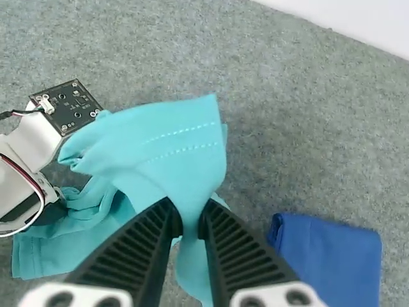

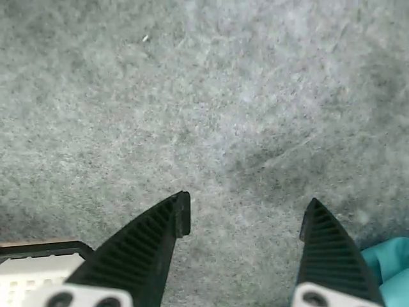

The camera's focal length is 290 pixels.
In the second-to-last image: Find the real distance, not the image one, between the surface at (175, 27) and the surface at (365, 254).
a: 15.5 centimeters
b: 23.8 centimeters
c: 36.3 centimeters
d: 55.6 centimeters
c
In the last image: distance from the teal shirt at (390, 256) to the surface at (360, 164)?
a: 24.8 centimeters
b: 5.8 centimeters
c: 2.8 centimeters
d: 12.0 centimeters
b
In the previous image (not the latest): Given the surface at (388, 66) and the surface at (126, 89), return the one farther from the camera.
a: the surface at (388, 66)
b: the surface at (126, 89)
a
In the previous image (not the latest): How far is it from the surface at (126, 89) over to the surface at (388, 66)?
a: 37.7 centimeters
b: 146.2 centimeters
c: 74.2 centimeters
a
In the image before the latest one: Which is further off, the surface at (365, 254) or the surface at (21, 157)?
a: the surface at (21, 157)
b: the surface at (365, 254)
b
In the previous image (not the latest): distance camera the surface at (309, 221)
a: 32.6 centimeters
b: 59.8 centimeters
a
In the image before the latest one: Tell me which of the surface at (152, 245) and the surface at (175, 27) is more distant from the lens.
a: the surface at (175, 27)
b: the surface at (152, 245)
a
